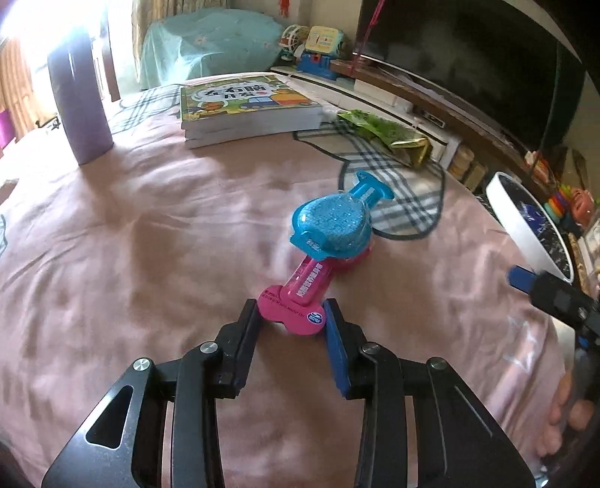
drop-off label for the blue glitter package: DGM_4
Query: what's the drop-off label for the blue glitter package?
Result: DGM_4
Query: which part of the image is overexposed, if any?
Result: the top left corner
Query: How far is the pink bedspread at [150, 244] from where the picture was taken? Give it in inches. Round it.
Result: 5 in.
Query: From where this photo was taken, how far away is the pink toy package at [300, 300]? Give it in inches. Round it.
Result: 4 in.
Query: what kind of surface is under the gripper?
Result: A wrinkled pale pink cloth with some plaid patches.
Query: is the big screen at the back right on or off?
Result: It looks off, the screen is dark.
